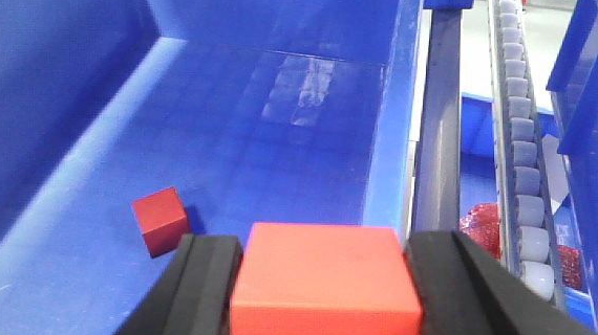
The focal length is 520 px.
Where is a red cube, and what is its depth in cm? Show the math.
Position in the image: (323, 295)
Edge pixels: (231, 308), (421, 308)
Size in pixels = 421 - 231 = 190 px
Physical size ≈ 3.2 cm
Distance from the camera = focal length × physical size / size in pixels = 520 × 3.2 / 190 = 8.8 cm
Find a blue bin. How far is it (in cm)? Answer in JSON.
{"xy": [81, 62], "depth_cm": 53.7}
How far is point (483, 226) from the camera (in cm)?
104.7
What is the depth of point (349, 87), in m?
0.58
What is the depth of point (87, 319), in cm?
38.2
